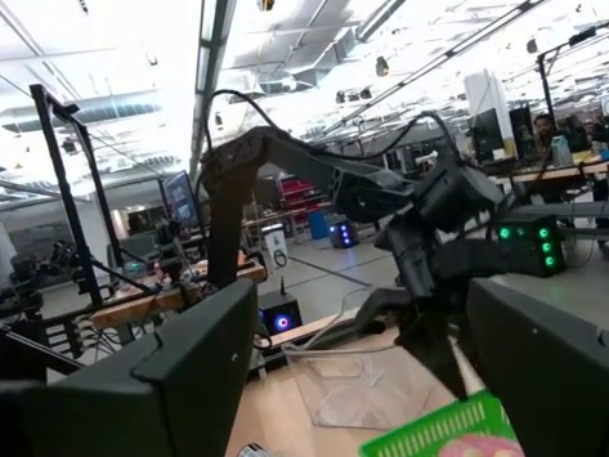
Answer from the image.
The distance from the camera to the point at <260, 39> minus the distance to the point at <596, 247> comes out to 1.19 meters.
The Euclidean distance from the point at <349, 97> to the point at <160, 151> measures 2.58 meters.
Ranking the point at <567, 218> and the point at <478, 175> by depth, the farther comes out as the point at <567, 218>.
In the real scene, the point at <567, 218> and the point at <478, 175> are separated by 3.38 meters, point to point.
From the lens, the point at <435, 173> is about 0.45 meters away.
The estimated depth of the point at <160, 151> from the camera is 5.48 meters.
